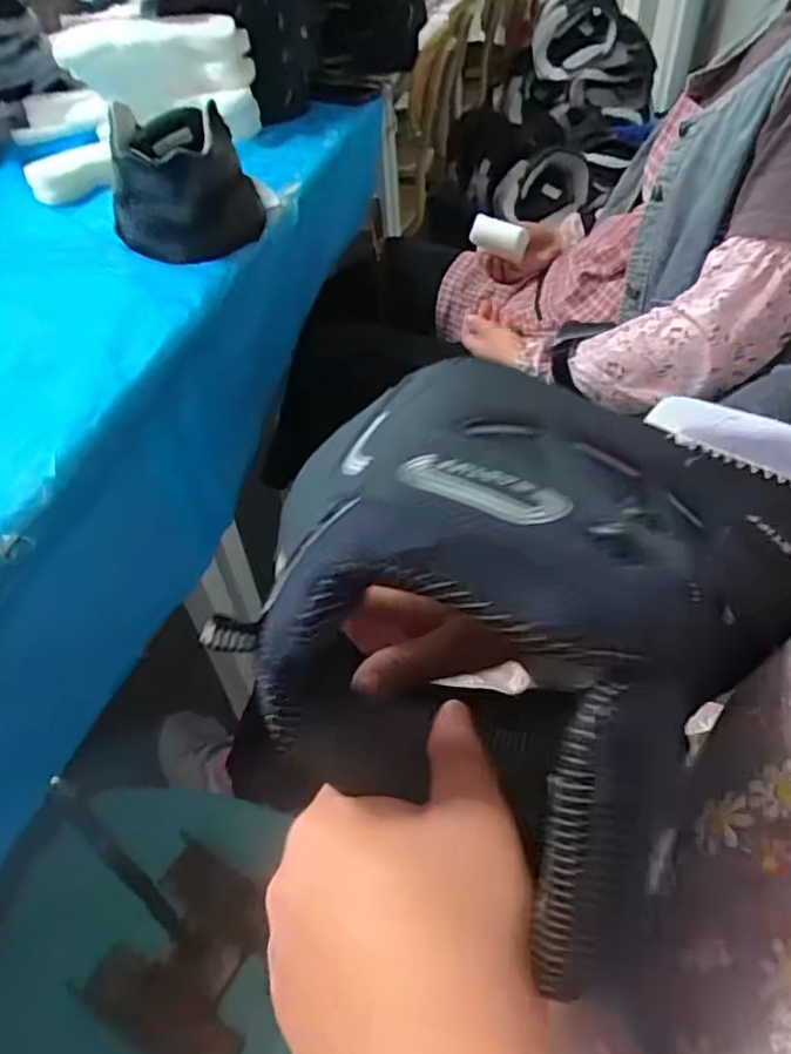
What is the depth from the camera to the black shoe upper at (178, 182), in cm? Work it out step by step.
Edge pixels: (187, 106), (187, 264)
Real span parallel to the image plane ≈ 17.3 cm
Apparent span = 264 − 106 = 158 px
Focal length ≈ 670 px
Distance from the camera = focal length × real span / apparent span = 670 × 17.3 / 158 = 73.4 cm
